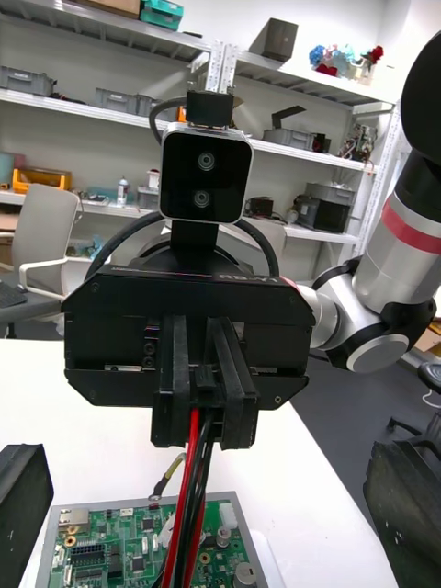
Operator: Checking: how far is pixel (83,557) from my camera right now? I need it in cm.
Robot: That's 30.8 cm.
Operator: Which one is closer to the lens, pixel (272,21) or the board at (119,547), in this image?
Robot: The nearer one is the board at (119,547).
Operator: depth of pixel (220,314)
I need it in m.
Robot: Close to 0.162 m.
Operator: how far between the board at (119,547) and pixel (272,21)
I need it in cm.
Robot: It comes to 282.3 cm.
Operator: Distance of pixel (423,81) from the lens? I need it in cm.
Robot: About 27.3 cm from the camera.
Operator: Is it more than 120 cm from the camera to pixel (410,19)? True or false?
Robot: True
